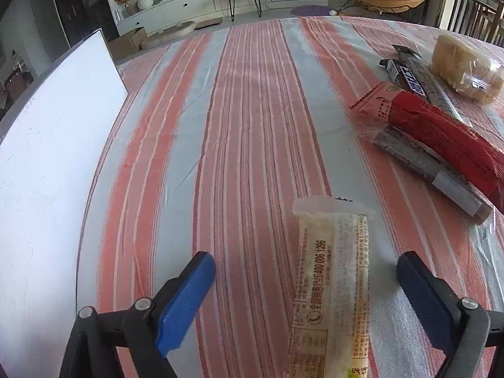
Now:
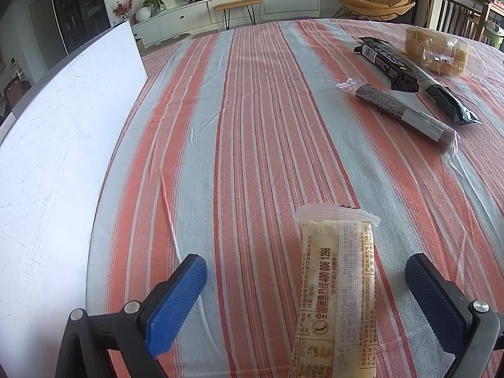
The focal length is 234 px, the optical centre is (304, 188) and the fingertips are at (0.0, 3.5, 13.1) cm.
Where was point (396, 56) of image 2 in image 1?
[421, 74]
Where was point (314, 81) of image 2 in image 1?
[319, 114]
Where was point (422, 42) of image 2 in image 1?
[462, 63]
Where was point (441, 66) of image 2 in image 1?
[474, 92]
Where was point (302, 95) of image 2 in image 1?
[303, 138]
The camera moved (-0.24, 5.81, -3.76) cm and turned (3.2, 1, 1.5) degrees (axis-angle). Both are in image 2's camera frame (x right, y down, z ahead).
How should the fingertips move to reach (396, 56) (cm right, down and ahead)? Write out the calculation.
Same point in image 1: (421, 74)
Lens distortion: too large to triangulate
Depth ≈ 23.4 cm
Right of the camera ≈ 11.1 cm
Down from the camera ≈ -15.9 cm
Offset = (right, down, depth) - fingertips = (11.1, -15.9, 23.4) - (0.0, 3.5, 13.1) = (11.1, -19.4, 10.3) cm
Between the fingers? no
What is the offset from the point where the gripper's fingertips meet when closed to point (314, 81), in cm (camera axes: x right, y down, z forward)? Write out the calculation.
Same point in image 1: (319, 114)
Lens distortion: too large to triangulate
Depth ≈ 21.2 cm
Right of the camera ≈ 1.0 cm
Down from the camera ≈ -10.4 cm
Offset = (right, down, depth) - fingertips = (1.0, -10.4, 21.2) - (0.0, 3.5, 13.1) = (1.0, -13.9, 8.1) cm
Between the fingers? no
